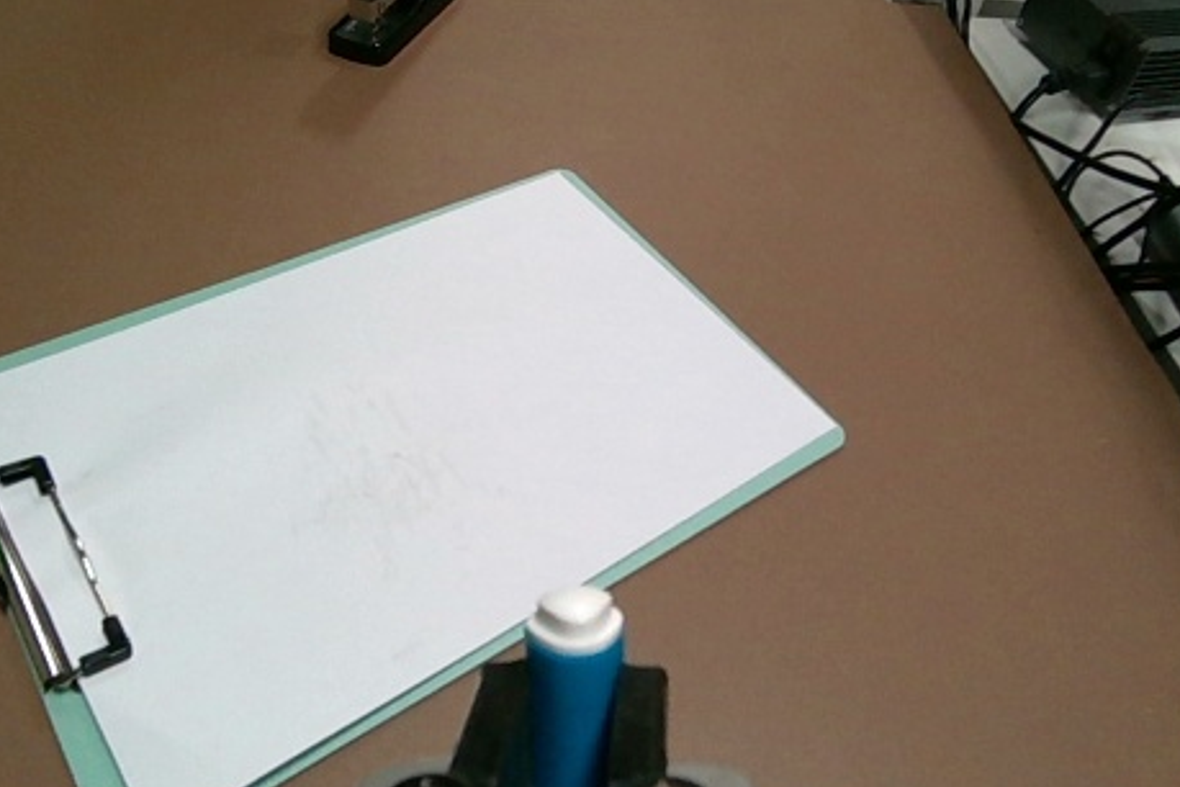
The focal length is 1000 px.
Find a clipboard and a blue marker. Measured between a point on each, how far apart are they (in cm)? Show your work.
Clipboard: pixel (332, 461), depth ~ 39.1 cm
Blue marker: pixel (572, 636), depth ~ 14.5 cm
Offset across the image ~ 11.2 cm
Depth offset = 39.1 - 14.5 = 24.6 cm
Straight-line distance = sqrt(offset across the image**2 + depth offset**2) = sqrt(11.2**2 + 24.6**2) = 27.0 cm
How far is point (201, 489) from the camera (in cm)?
37.4
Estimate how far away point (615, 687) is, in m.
0.150
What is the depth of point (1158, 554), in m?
0.415
